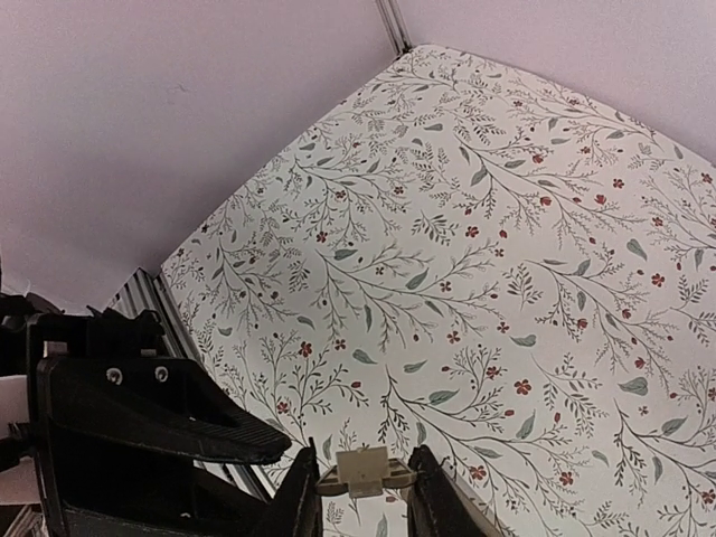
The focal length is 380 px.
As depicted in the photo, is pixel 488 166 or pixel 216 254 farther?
pixel 216 254

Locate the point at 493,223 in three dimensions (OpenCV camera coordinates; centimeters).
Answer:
(16.5, -5.3, 45.0)

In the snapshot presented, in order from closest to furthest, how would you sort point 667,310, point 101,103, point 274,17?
point 667,310
point 101,103
point 274,17

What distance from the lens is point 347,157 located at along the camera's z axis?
1.974 ft

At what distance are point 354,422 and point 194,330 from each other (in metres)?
0.29

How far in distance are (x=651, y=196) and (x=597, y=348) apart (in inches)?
8.69

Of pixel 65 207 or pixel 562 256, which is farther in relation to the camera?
pixel 65 207

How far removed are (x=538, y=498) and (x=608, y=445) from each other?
84 millimetres

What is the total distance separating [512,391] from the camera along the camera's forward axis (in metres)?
0.35

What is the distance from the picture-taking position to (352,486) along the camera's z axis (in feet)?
0.24

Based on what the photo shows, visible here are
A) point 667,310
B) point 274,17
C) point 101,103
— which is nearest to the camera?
point 667,310

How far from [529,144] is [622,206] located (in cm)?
16.0

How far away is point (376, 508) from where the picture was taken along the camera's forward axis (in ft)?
1.08

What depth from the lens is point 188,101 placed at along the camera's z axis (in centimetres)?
56.8

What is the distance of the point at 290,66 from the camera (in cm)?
65.1

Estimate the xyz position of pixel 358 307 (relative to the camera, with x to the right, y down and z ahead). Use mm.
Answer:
(-1, 50, 459)

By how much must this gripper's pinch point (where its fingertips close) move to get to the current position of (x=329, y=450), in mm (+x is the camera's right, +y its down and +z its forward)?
(-34, 149, 290)

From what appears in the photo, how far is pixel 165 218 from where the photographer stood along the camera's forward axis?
66.0 centimetres

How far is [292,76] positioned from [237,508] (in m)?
0.72

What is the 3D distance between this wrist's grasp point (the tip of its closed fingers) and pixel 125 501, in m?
0.09

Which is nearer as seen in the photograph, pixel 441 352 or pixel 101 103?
pixel 441 352

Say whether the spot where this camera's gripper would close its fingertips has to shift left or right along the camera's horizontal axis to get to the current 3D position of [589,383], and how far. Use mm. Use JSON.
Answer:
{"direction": "right", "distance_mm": 227}

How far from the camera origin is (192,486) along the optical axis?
124 millimetres

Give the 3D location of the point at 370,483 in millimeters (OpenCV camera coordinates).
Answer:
(2, 48, 75)

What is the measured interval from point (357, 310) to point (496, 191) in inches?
9.26

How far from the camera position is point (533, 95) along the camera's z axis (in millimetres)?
534

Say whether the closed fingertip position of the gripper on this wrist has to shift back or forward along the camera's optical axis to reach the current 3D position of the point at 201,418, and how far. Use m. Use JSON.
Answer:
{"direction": "forward", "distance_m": 0.033}
